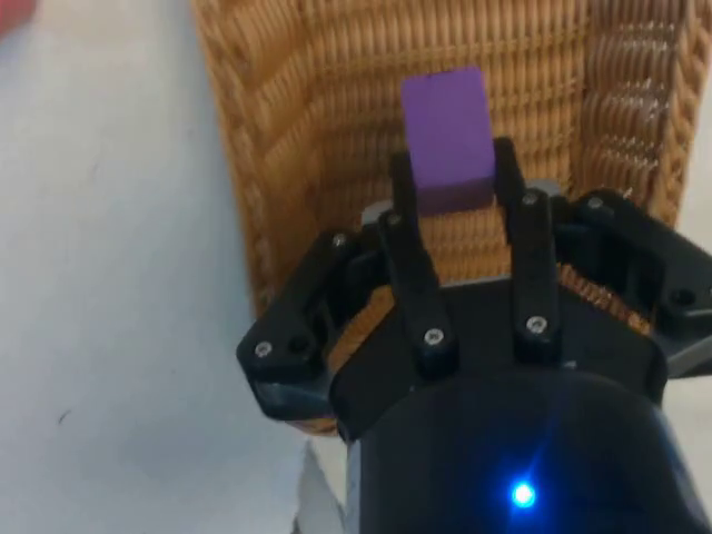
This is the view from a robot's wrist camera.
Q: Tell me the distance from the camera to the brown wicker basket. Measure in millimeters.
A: 308
